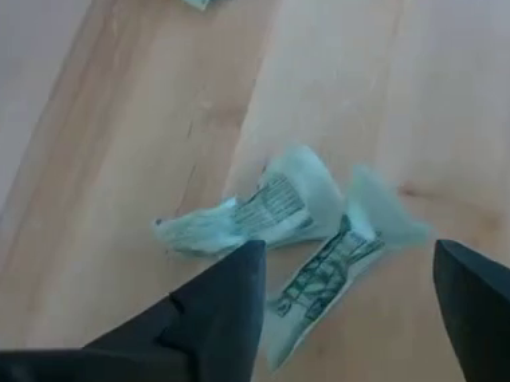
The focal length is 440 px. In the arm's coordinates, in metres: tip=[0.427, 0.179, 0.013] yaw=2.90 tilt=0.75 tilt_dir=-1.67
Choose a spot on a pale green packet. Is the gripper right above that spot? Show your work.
Pale green packet: at (289, 213)
Where the gripper would land: (363, 273)
Gap right in the image ≈ -0.022 m
Gap up in the image ≈ 0.018 m
Image right, in the arm's axes = (cos(yaw), sin(yaw)) = (cos(2.90), sin(2.90)) = (-0.971, 0.239)
Image up, in the arm's axes = (-sin(yaw), cos(yaw)) = (-0.239, -0.971)
Move = gap right × image right + gap up × image up = -0.022 × (-0.971, 0.239) + 0.018 × (-0.239, -0.971) = (0.017, -0.023) m
New position = tip + move = (0.427, 0.179) + (0.017, -0.023) = (0.444, 0.156) m
Length of the move = √(0.017² + (-0.023)²) = 0.029 m
Lined up (within 0.02 m)? 0.029 ≥ 0.02, so no
